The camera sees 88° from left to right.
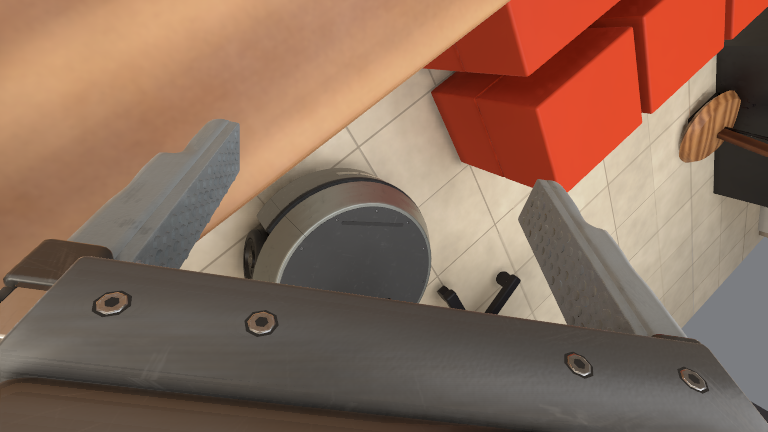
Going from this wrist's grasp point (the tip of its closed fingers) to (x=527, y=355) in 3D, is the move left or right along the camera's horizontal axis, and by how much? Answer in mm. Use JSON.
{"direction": "right", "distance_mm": 21}

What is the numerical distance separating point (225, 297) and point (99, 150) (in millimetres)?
157

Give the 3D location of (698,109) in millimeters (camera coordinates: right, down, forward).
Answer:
(1687, -571, 2139)

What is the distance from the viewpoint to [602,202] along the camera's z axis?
6.583 feet

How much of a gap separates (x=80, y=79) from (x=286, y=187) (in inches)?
37.18

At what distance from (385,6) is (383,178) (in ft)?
3.641

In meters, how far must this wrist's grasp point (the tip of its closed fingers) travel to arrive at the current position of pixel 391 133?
1.155

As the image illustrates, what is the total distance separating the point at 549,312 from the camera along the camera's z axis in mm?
2123

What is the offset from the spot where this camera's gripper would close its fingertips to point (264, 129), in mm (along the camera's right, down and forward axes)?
(-64, -29, 53)

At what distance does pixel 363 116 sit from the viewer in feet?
3.975

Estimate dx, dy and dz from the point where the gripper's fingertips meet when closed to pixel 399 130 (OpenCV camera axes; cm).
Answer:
(4.8, -26.1, 113.8)

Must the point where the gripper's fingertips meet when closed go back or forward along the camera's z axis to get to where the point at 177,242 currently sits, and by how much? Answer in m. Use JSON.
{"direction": "back", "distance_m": 0.052}

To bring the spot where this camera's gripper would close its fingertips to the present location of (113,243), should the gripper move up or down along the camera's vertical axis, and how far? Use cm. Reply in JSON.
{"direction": "down", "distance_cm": 2.1}

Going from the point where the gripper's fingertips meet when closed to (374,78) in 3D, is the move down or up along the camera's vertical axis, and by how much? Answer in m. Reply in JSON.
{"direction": "up", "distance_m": 0.062}

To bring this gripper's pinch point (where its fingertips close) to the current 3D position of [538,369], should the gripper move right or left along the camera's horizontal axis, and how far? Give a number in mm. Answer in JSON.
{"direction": "right", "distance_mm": 22}

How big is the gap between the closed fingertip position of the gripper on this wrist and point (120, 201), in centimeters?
8.8

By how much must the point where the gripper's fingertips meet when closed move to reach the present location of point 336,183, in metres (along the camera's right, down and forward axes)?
(-0.126, -0.069, 0.892)

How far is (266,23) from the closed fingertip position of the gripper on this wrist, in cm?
10.2

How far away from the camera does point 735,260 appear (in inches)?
127.61

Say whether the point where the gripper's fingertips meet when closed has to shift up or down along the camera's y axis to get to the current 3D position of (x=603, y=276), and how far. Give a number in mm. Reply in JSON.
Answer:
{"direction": "down", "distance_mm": 32}
